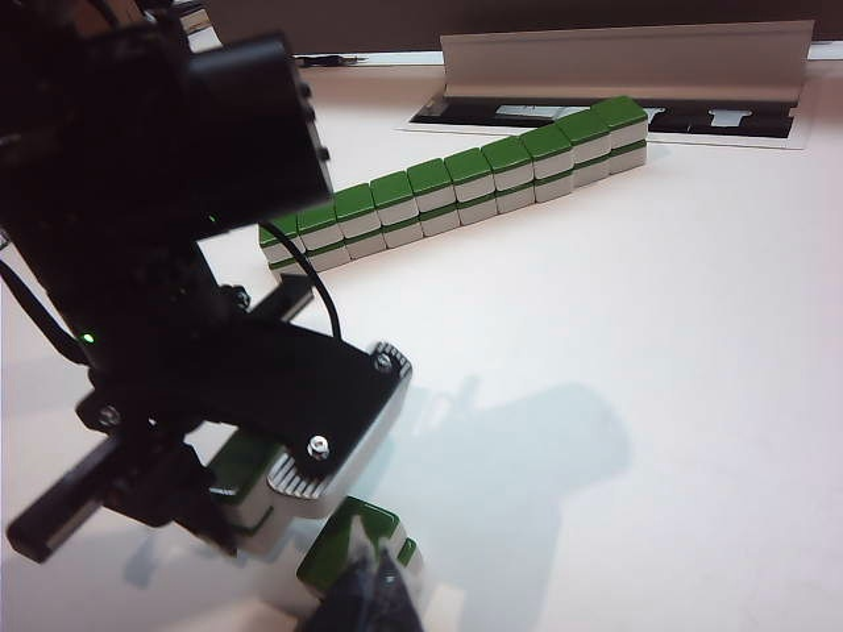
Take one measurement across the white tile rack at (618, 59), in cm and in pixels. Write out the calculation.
Real size ≈ 35.8 cm
Edges: (444, 60), (804, 60)
Size in pixels = 804 - 444 = 360 px
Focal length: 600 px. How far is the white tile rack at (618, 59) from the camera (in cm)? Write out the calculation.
Distance from the camera = focal length * real size / size in pixels = 600 * 35.8 / 360 = 59.7 cm
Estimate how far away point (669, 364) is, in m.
0.36
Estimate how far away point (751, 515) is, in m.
0.28
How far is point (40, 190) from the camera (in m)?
0.19
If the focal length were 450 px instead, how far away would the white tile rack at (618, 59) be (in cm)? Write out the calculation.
Distance from the camera = focal length * real size / size in pixels = 450 * 35.8 / 360 = 44.7 cm
